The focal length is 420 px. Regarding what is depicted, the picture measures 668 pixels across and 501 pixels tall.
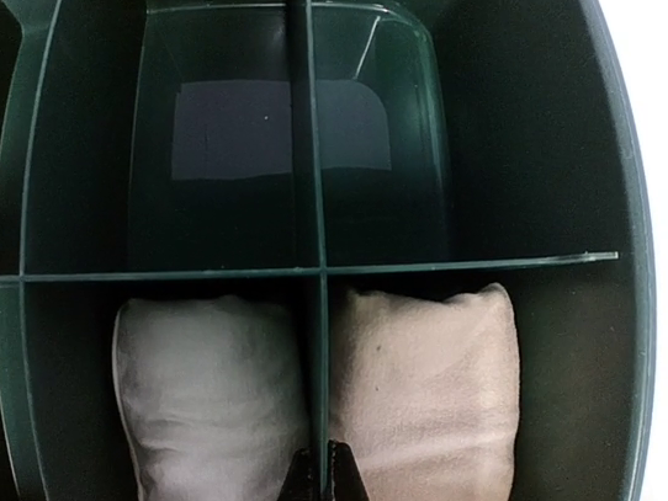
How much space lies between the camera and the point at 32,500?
0.124m

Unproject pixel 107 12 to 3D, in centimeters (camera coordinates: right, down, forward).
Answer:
(-7.2, -7.6, 10.7)

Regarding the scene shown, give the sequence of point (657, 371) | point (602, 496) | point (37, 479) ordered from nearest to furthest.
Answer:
point (602, 496), point (37, 479), point (657, 371)

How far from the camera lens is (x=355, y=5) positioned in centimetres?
15.2

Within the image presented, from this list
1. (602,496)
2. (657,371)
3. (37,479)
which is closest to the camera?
(602,496)

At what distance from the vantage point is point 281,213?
0.468 feet

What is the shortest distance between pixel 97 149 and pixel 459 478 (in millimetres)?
132

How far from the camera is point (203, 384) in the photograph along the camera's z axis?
0.295ft

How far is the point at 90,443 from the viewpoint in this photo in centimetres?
9.2

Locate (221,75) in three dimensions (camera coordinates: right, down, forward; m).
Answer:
(-0.041, -0.065, 0.144)

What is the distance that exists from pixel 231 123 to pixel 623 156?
0.401 ft

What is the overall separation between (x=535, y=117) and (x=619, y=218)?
0.040 metres

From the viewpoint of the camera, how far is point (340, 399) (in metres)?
0.088

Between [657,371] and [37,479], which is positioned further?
[657,371]

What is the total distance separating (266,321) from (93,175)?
67 mm

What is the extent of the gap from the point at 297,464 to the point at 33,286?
6.9 centimetres

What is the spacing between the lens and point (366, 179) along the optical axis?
0.147 m

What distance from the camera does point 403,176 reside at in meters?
0.149

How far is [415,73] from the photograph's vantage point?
0.153m

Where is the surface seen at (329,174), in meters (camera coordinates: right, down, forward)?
(-0.001, -0.027, 0.146)

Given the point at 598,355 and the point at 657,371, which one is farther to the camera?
the point at 657,371

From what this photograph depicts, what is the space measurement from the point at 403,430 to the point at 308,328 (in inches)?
1.25

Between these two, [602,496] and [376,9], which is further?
[376,9]
